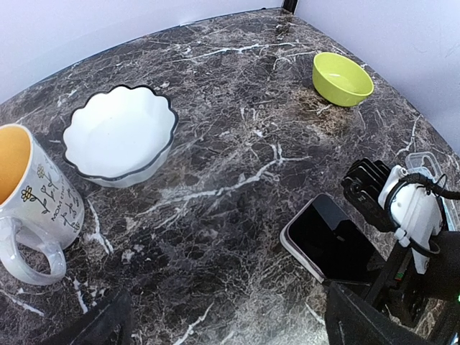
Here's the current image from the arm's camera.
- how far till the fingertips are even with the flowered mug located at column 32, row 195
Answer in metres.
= 0.064
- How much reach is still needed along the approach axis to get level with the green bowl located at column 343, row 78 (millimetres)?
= 369
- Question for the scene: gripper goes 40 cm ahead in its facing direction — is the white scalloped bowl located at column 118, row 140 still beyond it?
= no
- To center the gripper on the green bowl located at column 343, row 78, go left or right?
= right
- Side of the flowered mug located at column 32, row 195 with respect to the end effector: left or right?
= left
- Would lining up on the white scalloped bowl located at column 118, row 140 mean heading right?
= no
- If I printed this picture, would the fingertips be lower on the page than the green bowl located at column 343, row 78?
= yes
